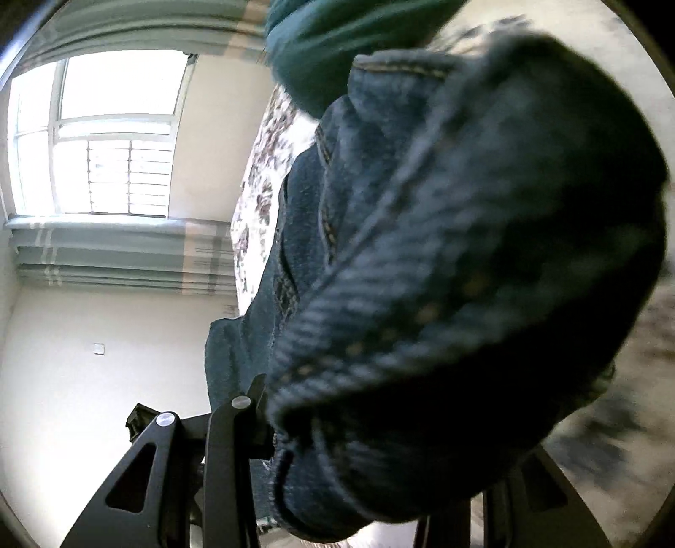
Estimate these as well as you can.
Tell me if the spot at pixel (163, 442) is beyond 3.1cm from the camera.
Yes

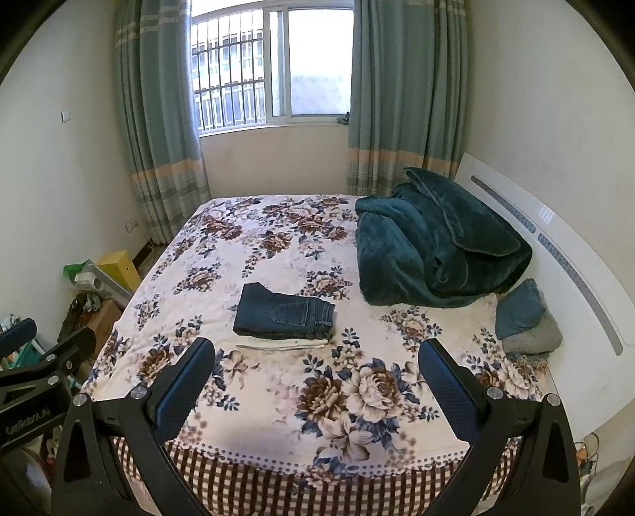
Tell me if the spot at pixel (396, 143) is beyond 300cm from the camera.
No

